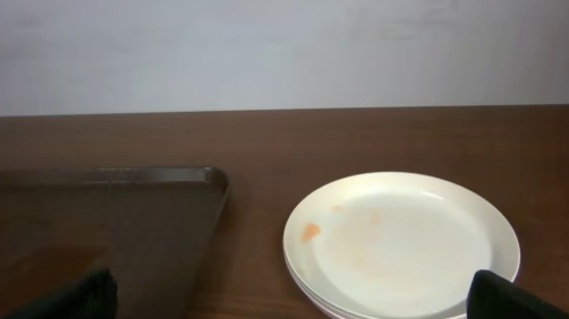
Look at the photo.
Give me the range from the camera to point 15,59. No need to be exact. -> 654 mm
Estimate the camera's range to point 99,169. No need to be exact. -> 506 mm
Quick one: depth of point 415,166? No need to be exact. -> 445 mm
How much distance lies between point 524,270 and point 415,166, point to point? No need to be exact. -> 173 mm
